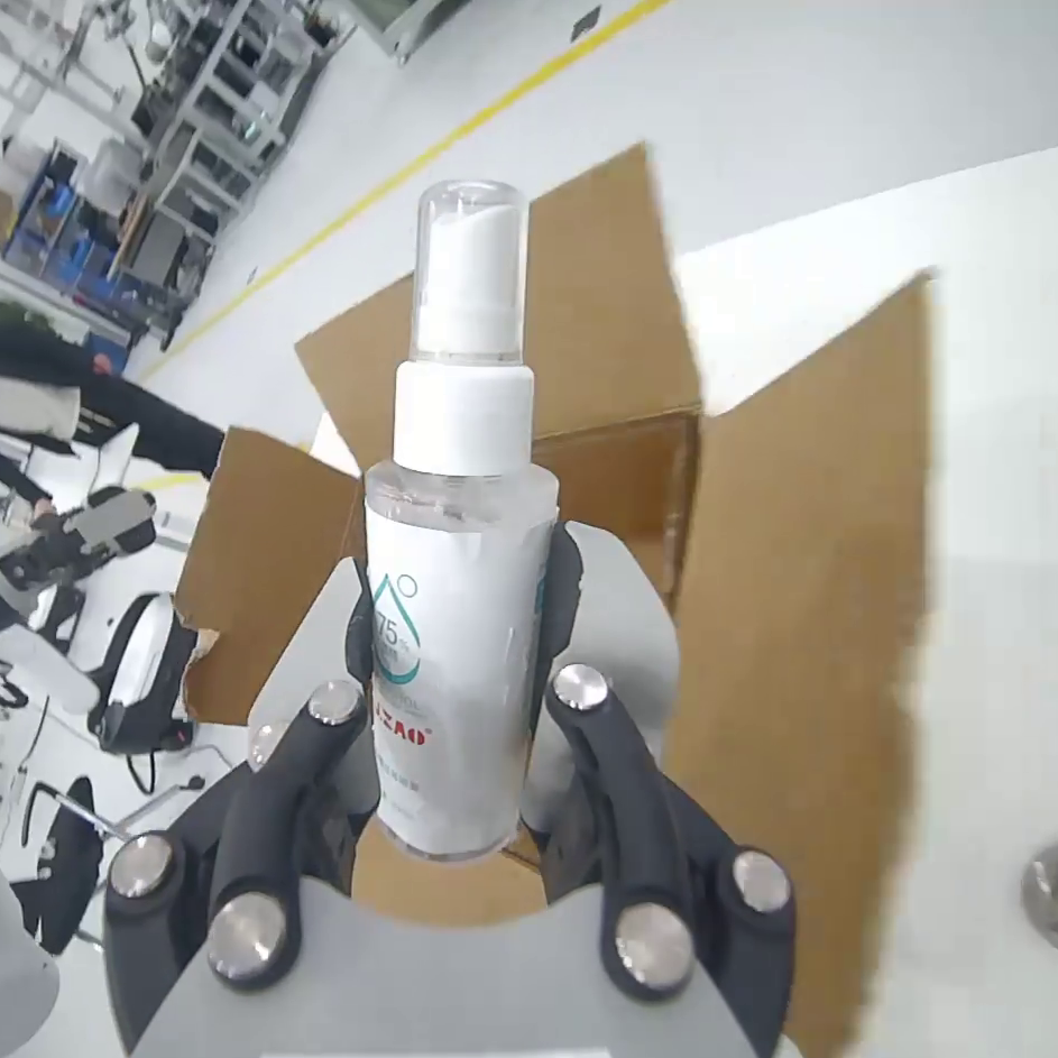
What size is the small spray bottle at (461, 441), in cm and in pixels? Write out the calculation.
True size ~ 14.3 cm
Endpoints: (461, 183), (461, 859)
Size in pixels = 859 - 183 = 676 px
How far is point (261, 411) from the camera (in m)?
2.81
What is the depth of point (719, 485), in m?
0.23
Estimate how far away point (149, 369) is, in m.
5.12
